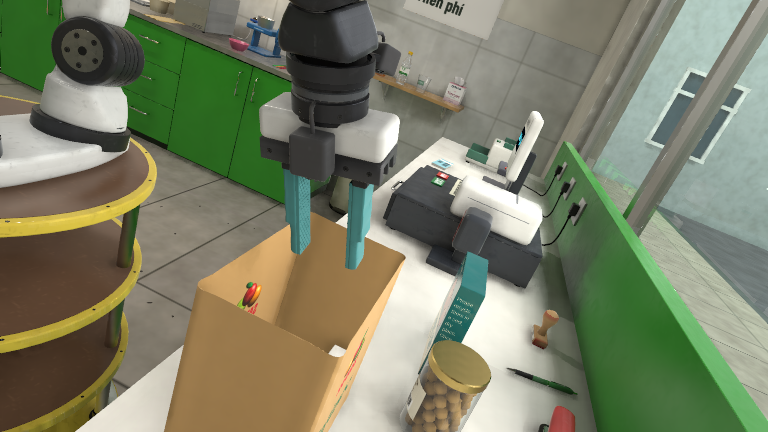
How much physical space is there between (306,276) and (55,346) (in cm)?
80.0

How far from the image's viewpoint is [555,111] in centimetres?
309.4

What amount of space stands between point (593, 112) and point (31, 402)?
8.487 ft

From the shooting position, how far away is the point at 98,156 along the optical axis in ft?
2.93

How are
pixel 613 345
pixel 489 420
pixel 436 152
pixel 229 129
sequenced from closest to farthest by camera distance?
pixel 489 420, pixel 613 345, pixel 436 152, pixel 229 129

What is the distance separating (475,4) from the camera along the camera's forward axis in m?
3.04

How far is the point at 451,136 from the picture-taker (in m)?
3.33

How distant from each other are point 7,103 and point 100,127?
1.070ft

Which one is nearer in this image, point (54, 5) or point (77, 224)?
point (77, 224)

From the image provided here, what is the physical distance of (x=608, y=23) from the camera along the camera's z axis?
112.99 inches

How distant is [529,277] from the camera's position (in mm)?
1177

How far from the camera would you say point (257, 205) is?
9.973 feet

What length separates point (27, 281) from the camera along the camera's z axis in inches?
34.86

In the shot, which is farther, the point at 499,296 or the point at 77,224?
the point at 499,296

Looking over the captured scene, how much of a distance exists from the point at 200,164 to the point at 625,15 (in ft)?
9.42

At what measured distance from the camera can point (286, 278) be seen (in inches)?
24.65

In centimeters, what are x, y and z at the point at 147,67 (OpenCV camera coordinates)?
(-159.1, -99.9, 310.9)

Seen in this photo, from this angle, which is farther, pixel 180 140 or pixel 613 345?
pixel 180 140

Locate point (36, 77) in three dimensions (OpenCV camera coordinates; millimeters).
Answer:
(-2549, -1016, 3389)

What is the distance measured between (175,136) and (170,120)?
0.11 meters

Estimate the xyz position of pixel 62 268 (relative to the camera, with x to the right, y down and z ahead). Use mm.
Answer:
(-660, 108, 949)

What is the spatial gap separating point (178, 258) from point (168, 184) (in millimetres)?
827

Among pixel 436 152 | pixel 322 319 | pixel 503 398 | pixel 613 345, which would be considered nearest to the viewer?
pixel 322 319
